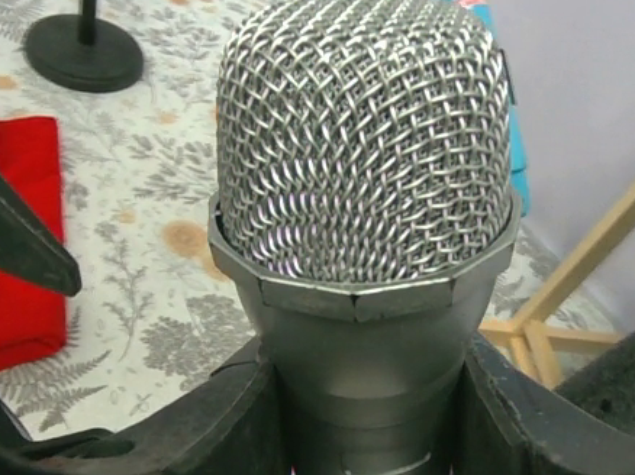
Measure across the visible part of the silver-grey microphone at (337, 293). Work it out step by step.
Real size ≈ 3.9 cm
Opposite edges: (239, 293), (490, 293)
Apparent size = 490 - 239 = 251 px
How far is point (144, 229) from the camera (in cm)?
52.6
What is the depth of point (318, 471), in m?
0.12
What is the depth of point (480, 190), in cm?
9.0
